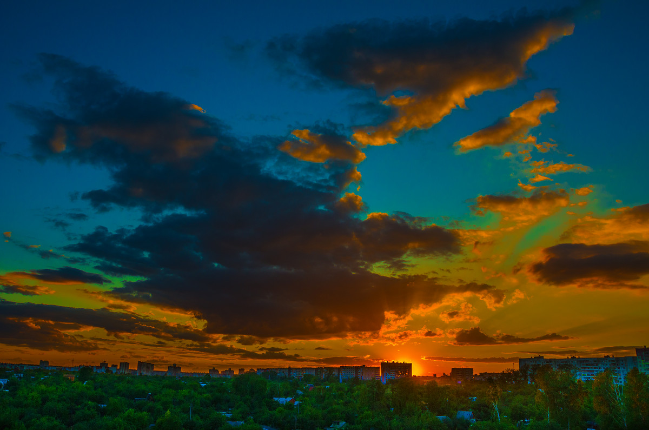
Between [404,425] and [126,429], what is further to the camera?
[404,425]

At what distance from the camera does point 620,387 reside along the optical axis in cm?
7238

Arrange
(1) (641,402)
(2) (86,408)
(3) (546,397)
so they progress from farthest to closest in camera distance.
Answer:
(2) (86,408)
(3) (546,397)
(1) (641,402)

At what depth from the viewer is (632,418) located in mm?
50625

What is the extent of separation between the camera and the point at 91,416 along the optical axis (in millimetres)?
68188

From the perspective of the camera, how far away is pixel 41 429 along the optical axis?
176 feet

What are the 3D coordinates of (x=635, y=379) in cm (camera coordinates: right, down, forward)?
(3700, 1958, 5228)

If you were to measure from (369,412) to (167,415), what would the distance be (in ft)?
114

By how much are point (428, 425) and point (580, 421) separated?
69.4 ft

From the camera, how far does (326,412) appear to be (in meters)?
79.7

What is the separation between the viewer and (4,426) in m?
55.8

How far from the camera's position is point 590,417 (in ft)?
240

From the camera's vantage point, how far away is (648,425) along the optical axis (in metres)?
49.2

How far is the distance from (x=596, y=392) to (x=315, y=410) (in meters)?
43.3

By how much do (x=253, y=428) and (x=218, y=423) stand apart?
12858 millimetres

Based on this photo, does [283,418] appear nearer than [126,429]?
No

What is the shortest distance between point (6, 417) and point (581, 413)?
79.2m

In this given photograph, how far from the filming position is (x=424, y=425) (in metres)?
67.6

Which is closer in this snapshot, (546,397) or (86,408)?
(546,397)

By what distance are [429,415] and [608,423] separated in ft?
90.4

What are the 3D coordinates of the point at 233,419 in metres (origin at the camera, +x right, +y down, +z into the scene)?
(-15.58, 35.25, 75.50)

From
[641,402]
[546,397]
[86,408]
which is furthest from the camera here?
[86,408]

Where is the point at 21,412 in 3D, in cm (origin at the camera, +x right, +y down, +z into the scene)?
(-4506, 2939, 6538)
